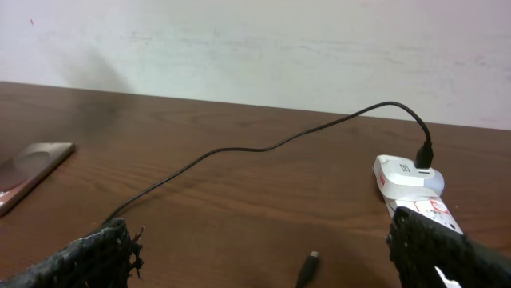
sideways offset the phone vs gripper
I need it in m. Round it.

0.34 m to the left

What is the distance between the camera and the phone (m)? Round it.

0.38 m

